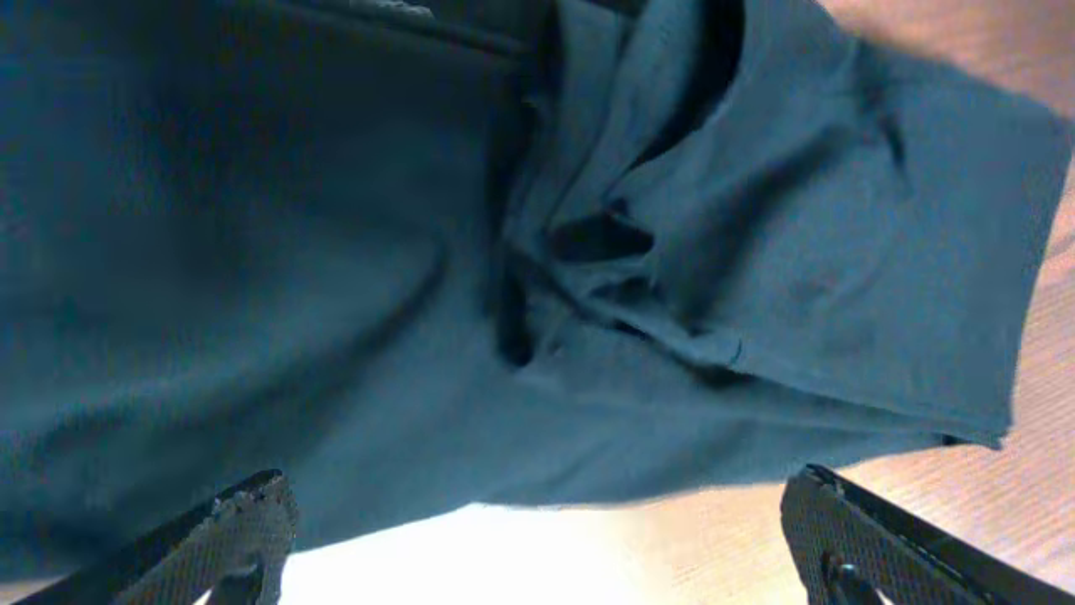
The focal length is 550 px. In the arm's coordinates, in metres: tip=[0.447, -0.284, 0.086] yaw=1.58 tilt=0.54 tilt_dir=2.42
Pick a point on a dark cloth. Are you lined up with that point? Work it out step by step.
Dark cloth: pixel (622, 268)
Going straight down, the gripper lands at: (449, 404)
Gap right in the image ≈ 0.051 m
Gap up in the image ≈ 0.041 m
Image right, in the arm's axes = (cos(yaw), sin(yaw)) = (cos(1.58), sin(1.58)) = (-0.009, 1.000)
Image up, in the arm's axes = (-sin(yaw), cos(yaw)) = (-1.000, -0.009)
Move = gap right × image right + gap up × image up = 0.051 × (-0.009, 1.000) + 0.041 × (-1.000, -0.009) = (-0.041, 0.051) m
Goal = tip + move = (0.447, -0.284) + (-0.041, 0.051) = (0.406, -0.233) m
Distance to move = √((-0.041)² + 0.051²) = 0.065 m
Lined up (within 0.02 m)? 0.065 ≥ 0.02, so no
